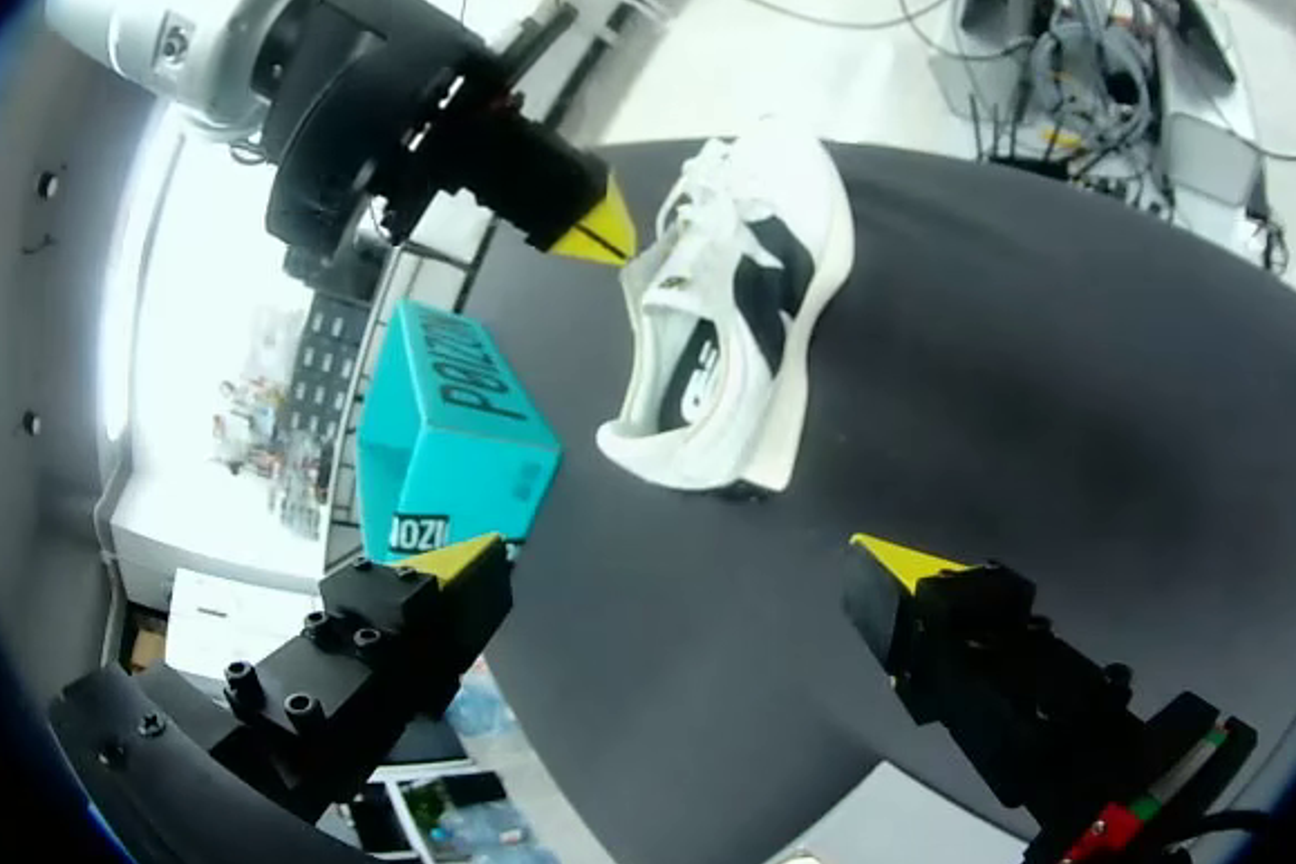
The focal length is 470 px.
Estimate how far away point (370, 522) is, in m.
0.55
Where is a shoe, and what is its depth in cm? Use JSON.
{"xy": [733, 321], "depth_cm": 26.3}
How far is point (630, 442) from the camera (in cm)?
26.4
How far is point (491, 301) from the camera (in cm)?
76.1
